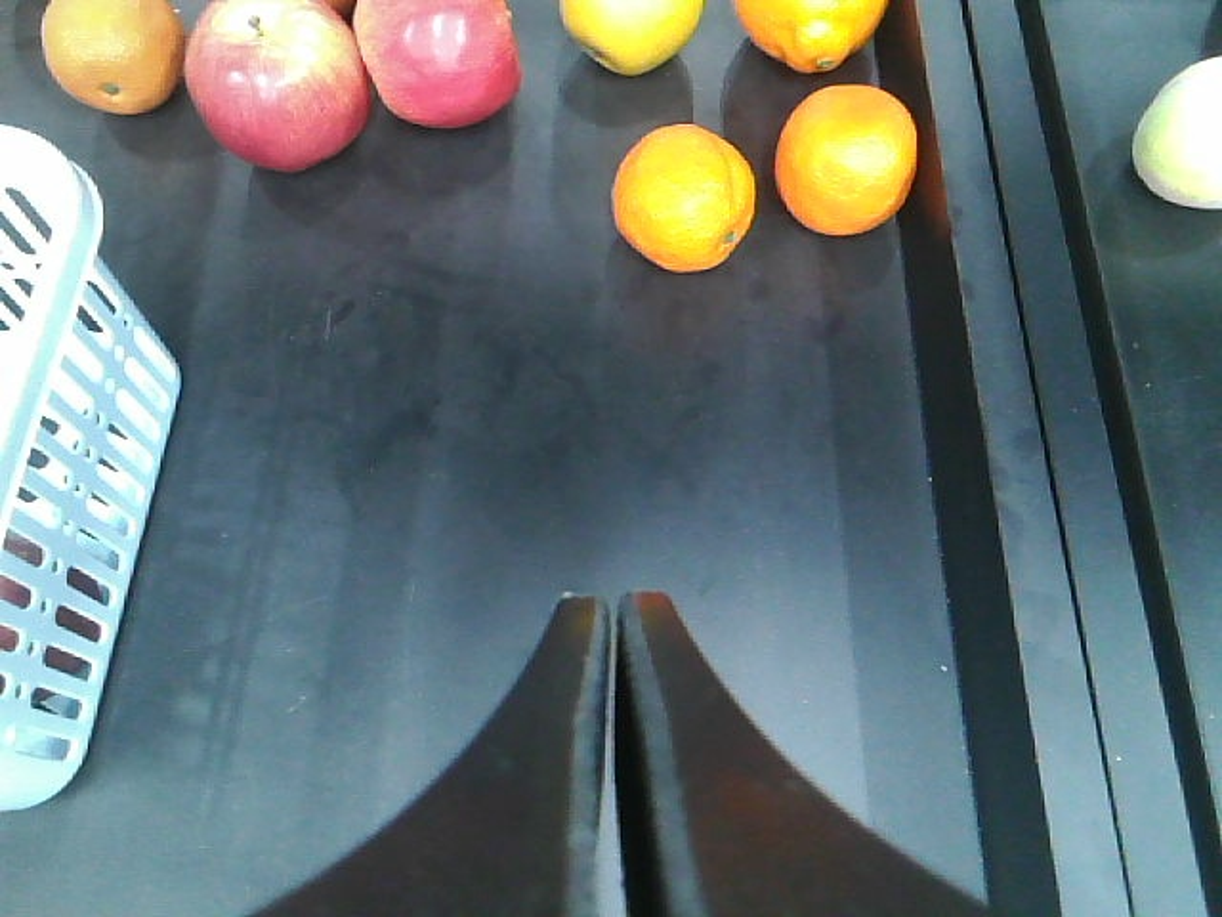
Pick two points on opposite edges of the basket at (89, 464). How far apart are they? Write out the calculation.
Physical size: about 23.9 cm
Edges: (89, 182), (89, 742)
Size in the image = 742 - 182 = 560 px
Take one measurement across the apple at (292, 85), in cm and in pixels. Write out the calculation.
Physical size: about 9.4 cm
Edges: (188, 85), (369, 85)
Size in the image = 369 - 188 = 181 px
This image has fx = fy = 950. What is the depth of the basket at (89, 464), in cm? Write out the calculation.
Depth = focal length * physical size / size in the image = 950 * 23.9 / 560 = 40.5 cm
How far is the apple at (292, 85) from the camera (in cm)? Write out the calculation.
Depth = focal length * physical size / size in the image = 950 * 9.4 / 181 = 49.3 cm
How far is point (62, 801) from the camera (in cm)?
41.7
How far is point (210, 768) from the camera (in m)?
0.422
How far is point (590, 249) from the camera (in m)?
0.535
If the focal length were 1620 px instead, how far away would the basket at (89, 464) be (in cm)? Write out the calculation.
Depth = focal length * physical size / size in the image = 1620 * 23.9 / 560 = 69.1 cm
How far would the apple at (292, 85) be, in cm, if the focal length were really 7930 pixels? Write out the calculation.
Depth = focal length * physical size / size in the image = 7930 * 9.4 / 181 = 411.8 cm
